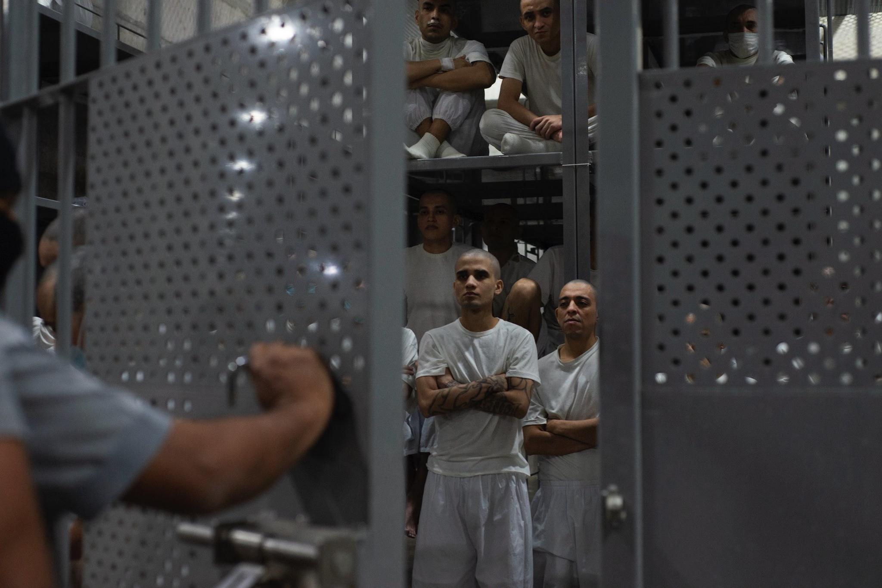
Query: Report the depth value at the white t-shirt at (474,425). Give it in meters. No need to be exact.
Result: About 4.8 metres.
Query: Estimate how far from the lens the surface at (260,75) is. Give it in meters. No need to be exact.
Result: Roughly 2.9 metres from the viewpoint.
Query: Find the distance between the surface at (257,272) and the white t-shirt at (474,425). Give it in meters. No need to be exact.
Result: Approximately 2.1 metres.
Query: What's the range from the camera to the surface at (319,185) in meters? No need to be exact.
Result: Close to 2.8 metres.
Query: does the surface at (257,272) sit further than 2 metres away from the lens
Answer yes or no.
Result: Yes
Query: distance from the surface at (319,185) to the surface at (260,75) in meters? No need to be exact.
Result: 0.3 metres or so.
